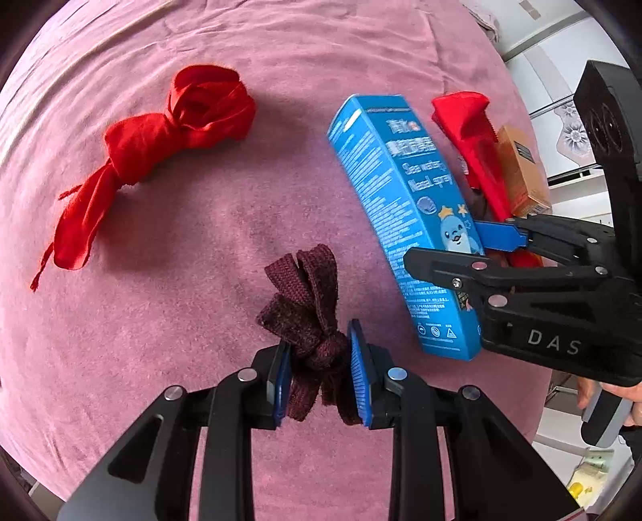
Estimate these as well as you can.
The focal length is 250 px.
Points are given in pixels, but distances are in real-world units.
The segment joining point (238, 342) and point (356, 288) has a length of 80 millimeters.
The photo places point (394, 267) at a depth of 156 millimeters.
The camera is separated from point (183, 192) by 128 millimeters.
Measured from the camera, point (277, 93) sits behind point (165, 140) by 51 millimeters.
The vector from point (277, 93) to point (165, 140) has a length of 96 millimeters.
